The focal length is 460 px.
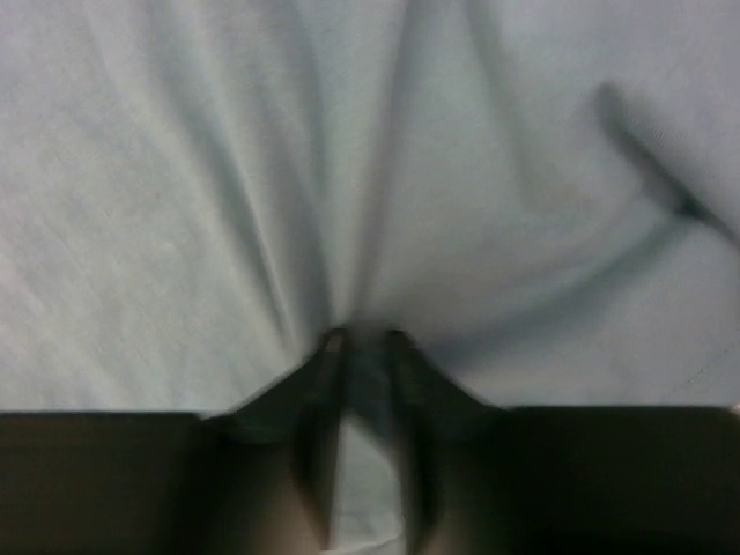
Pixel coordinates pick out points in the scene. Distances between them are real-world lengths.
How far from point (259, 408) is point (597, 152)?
11.1 centimetres

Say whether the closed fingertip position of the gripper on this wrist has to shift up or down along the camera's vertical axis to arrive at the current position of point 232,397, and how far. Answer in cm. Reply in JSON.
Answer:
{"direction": "down", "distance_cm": 2.2}

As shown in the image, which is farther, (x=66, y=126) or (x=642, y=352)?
(x=642, y=352)

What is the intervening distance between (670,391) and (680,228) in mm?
59

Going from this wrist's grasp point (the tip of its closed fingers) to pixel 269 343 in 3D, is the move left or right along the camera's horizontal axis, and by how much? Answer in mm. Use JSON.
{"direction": "left", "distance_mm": 31}

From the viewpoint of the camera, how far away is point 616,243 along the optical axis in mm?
137

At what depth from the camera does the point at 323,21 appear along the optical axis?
0.373 ft

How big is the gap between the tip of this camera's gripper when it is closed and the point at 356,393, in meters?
0.018

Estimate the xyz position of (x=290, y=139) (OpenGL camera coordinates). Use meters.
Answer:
(-0.020, 0.037, -0.124)

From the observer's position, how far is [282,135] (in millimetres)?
123

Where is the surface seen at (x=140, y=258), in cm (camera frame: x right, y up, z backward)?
(-7.1, 0.5, -14.3)

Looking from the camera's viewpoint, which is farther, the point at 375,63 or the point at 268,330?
the point at 268,330

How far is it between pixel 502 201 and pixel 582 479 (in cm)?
10.9

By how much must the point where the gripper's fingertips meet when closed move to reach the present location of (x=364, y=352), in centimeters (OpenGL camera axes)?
(0.0, -0.4, 0.1)

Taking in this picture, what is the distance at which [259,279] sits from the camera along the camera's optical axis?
0.460 ft

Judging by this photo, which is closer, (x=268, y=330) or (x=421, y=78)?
(x=421, y=78)

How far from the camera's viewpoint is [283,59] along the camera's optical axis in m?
0.117

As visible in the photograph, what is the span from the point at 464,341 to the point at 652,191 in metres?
0.072

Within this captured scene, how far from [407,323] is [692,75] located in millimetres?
104

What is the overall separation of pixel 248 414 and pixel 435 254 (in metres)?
0.076

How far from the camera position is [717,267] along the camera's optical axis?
0.139 metres

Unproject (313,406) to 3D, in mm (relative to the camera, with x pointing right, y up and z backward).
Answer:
(-9, -24, -83)

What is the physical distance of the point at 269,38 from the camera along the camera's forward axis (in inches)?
4.55

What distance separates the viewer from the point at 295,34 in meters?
0.115

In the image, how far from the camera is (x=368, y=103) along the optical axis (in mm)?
119
